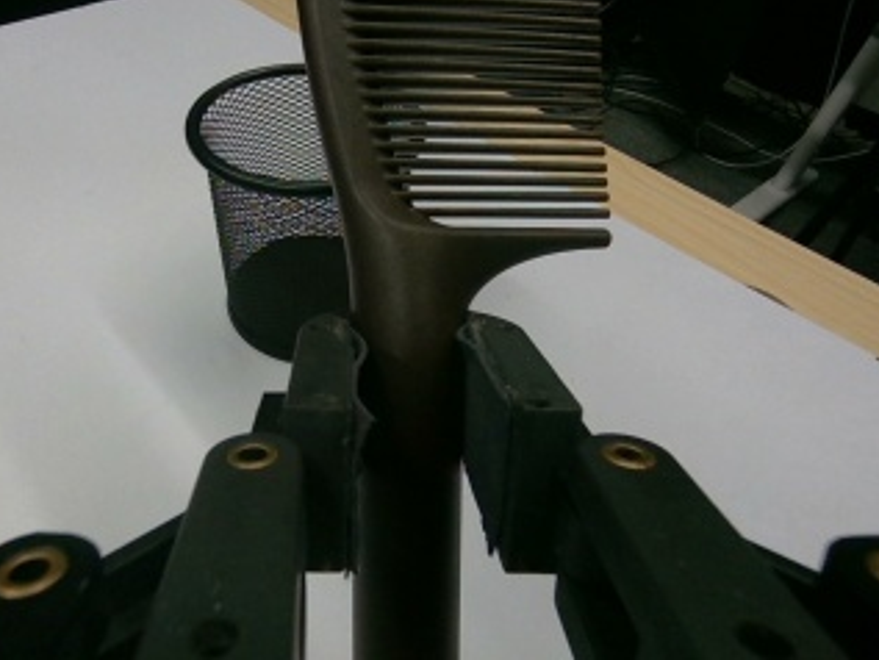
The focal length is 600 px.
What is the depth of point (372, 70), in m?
0.099
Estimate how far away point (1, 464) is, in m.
0.237
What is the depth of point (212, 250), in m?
0.322
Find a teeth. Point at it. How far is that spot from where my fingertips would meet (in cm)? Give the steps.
Where the fingertips would meet: at (404, 372), depth ≈ 11.2 cm
Teeth: at (478, 67), depth ≈ 10.0 cm
Forward = object depth − fingertip depth = 10.0 − 11.2 = -1.2 cm
Right of the fingertips ≈ 1.1 cm
Down from the fingertips ≈ -5.1 cm
Total distance = √(forward² + right² + down²) = √((-1.2)² + 1.1² + (-5.1)²) = 5.4 cm
